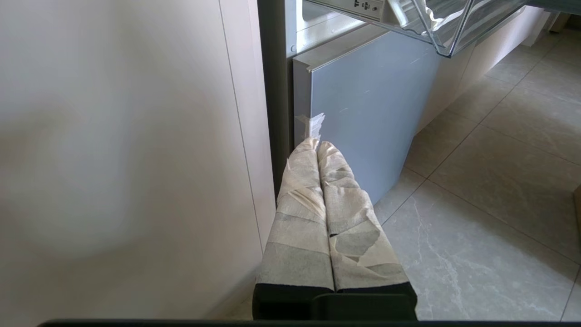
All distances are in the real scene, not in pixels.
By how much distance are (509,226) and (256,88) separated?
1203 millimetres

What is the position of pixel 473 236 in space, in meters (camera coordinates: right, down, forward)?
(0.722, 0.281, 1.152)

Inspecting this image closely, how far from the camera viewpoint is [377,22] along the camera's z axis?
45.6cm

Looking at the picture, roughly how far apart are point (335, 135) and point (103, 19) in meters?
0.47

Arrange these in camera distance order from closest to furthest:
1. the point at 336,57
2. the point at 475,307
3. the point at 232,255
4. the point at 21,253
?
1. the point at 21,253
2. the point at 336,57
3. the point at 232,255
4. the point at 475,307

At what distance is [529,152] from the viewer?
1481 millimetres

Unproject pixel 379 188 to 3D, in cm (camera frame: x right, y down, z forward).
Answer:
(34.8, 9.2, 113.6)

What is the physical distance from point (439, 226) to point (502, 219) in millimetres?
276

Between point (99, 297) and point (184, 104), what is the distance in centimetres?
38.7

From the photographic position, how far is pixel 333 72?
1.768 feet

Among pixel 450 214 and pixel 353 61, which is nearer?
pixel 353 61

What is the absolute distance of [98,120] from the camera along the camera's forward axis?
37.8cm

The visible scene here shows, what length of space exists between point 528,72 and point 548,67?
18.1 cm

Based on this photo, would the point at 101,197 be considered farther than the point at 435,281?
No

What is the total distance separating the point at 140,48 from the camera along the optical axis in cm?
36.9

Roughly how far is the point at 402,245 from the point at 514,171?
0.73m

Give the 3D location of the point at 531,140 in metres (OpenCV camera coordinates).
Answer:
(1.271, -0.124, 1.540)

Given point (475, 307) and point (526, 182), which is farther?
point (526, 182)

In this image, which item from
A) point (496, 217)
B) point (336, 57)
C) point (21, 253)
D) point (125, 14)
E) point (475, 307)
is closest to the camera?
point (125, 14)

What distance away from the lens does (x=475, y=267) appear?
41.93 inches

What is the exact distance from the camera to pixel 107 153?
0.41 metres

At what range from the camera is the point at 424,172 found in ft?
4.53

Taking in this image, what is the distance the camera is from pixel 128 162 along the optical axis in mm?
438
